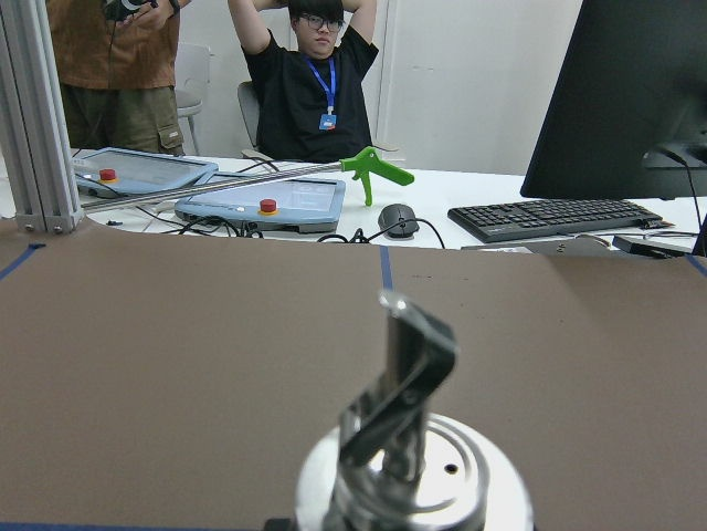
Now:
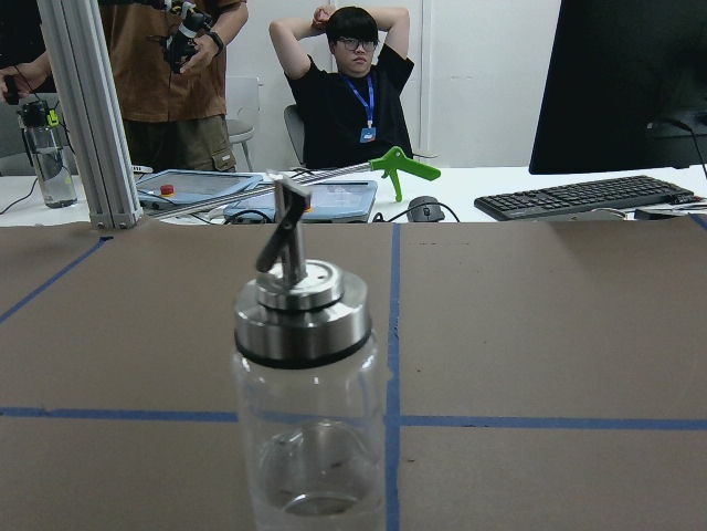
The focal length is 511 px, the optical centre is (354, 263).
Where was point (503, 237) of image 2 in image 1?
[503, 273]
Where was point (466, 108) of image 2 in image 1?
[427, 101]
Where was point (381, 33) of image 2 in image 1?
[347, 14]
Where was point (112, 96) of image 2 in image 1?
[51, 75]
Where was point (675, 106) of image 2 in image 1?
[673, 138]
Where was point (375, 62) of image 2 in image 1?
[338, 44]
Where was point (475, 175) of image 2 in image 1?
[446, 181]
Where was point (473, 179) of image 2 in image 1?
[444, 186]
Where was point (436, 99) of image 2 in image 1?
[397, 88]
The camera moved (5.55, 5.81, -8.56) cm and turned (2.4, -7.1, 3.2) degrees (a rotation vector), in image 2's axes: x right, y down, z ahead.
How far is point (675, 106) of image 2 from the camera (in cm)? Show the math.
Match in image 1: (673, 138)
Lens distortion: small
With the camera's turn undone = (673, 138) rotated by (-2.4, 7.1, -3.2) degrees = (757, 129)
Disparity in x = 757 - 675 = 82 px
Pixels from centre = 757 - 354 = 403 px
Depth = (focal length * move right - pixels from centre * move ahead) / disparity = (511 * 5.55 - 403 * (-8.56)) / 82 = (2836.05 - (-3449.68)) / 82 = 6285.73 / 82 = 76.7 cm
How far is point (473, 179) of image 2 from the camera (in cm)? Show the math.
Match in image 1: (444, 186)
Lens distortion: small
With the camera's turn undone = (444, 186) rotated by (-2.4, 7.1, -3.2) degrees = (506, 199)
Disparity in x = 506 - 473 = 33 px
Pixels from centre = 506 - 354 = 152 px
Depth = (focal length * move right - pixels from centre * move ahead) / disparity = (511 * 5.55 - 152 * (-8.56)) / 33 = (2836.05 - (-1301.12)) / 33 = 4137.17 / 33 = 125.4 cm
